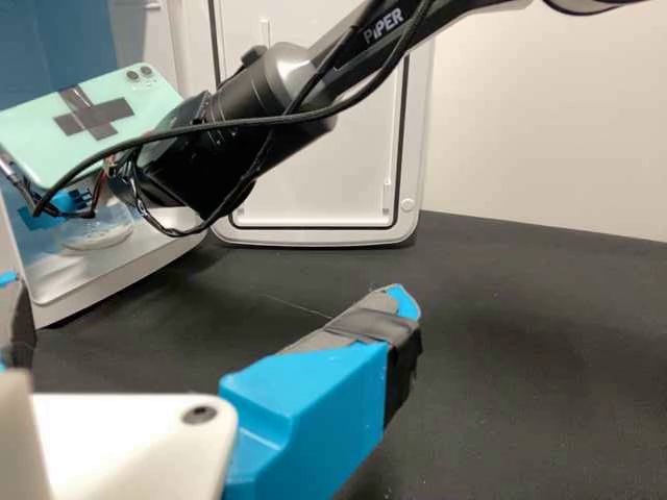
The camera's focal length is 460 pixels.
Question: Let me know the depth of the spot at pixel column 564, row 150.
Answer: Around 649 millimetres.

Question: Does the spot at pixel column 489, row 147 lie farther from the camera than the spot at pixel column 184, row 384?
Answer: yes

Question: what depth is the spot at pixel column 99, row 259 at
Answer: Roughly 516 millimetres.

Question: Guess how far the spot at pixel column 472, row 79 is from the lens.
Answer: The camera is 660 millimetres from the spot at pixel column 472, row 79.

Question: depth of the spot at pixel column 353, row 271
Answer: It's 546 millimetres away.

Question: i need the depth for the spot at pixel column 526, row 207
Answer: The spot at pixel column 526, row 207 sits about 691 millimetres away.

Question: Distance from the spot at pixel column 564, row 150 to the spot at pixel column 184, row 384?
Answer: That's roughly 573 millimetres.

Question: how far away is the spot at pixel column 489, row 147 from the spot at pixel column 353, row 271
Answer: The distance is about 301 millimetres.

